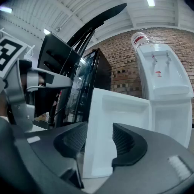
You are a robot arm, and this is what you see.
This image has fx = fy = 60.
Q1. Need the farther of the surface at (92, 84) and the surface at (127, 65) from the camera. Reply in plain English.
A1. Of the surface at (92, 84) and the surface at (127, 65), the one farther from the camera is the surface at (127, 65).

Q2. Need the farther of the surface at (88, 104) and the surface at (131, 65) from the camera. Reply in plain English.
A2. Of the surface at (88, 104) and the surface at (131, 65), the one farther from the camera is the surface at (131, 65).

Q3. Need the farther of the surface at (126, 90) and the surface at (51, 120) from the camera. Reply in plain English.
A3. Of the surface at (126, 90) and the surface at (51, 120), the one farther from the camera is the surface at (126, 90).

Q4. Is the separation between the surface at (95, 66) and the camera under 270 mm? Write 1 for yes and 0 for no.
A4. 0

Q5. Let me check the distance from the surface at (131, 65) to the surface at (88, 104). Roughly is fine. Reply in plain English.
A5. The 3D distance between the surface at (131, 65) and the surface at (88, 104) comes to 791 mm.

